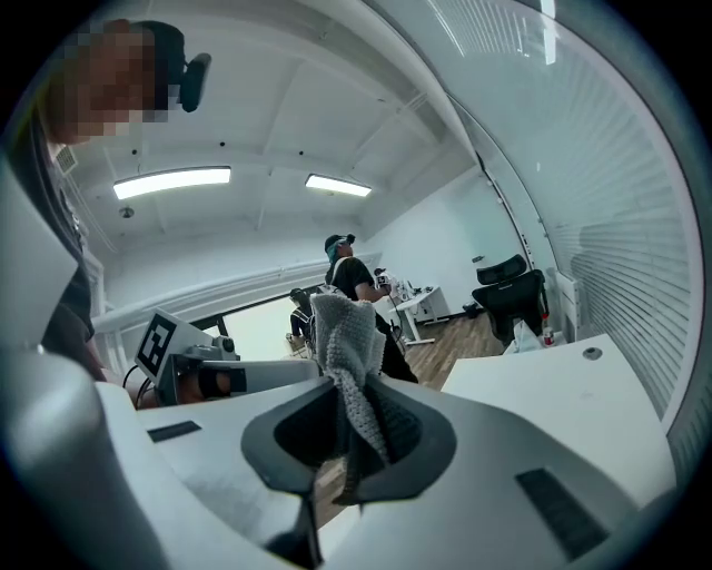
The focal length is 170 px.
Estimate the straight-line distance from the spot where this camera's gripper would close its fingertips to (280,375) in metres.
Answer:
0.069

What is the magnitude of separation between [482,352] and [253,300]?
128.66 inches

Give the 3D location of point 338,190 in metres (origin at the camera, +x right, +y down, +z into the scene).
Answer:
(-0.244, -1.498, 2.328)

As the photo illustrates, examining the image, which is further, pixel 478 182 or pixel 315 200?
pixel 315 200

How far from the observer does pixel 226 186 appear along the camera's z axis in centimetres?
188.4

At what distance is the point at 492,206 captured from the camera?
7.132 ft

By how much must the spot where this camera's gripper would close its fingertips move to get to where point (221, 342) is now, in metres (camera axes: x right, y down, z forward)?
(-0.161, 0.013, 0.069)

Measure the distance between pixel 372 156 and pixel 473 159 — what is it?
5.904 feet

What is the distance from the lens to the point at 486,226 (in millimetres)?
2317

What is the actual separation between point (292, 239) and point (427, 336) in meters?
3.155

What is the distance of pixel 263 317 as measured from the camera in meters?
2.693

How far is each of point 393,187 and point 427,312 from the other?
9.317 feet

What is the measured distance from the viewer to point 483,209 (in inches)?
90.06

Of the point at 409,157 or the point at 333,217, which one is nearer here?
the point at 409,157

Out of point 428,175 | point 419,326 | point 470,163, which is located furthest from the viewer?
point 419,326

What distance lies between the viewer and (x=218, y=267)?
222.9cm

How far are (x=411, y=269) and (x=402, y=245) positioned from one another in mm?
568

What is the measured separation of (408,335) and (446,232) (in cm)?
210.0

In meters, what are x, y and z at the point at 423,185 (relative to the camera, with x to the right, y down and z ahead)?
(1.357, -2.082, 2.908)

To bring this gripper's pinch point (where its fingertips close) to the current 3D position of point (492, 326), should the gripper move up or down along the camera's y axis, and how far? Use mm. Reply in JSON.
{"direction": "down", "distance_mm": 270}

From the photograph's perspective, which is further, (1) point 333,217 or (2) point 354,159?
(1) point 333,217

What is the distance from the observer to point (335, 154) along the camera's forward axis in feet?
7.418

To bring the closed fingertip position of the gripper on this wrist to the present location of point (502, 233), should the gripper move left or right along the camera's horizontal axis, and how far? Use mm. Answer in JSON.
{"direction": "right", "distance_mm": 2410}

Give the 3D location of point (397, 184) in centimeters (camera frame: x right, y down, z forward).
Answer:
(92.4, -228.9, 324.4)

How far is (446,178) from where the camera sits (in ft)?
8.428

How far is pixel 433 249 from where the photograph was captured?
3096 mm

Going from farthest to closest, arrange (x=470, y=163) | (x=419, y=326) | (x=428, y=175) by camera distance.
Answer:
(x=419, y=326) → (x=428, y=175) → (x=470, y=163)
